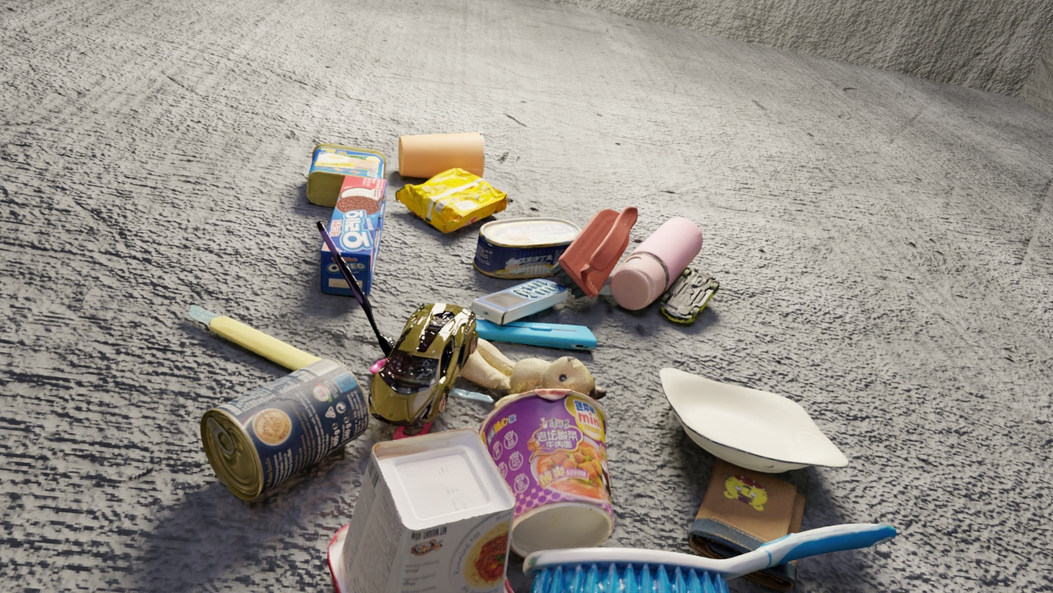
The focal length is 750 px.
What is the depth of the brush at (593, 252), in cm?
93.4
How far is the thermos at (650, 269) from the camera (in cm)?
99.7
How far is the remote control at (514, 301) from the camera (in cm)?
87.1
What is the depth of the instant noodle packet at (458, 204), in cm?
105.2
